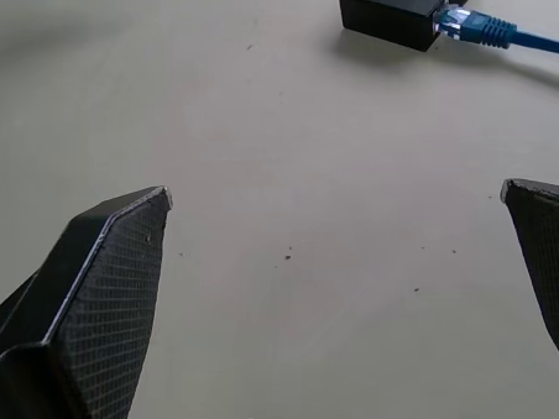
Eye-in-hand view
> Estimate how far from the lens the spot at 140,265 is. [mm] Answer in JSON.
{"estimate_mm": 84}
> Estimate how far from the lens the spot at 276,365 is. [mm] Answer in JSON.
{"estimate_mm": 149}
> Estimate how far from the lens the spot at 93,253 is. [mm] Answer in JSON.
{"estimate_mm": 69}
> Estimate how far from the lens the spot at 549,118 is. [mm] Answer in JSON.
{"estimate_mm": 179}
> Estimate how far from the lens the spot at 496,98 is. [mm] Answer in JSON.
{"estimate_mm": 190}
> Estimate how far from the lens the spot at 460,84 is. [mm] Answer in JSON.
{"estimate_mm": 199}
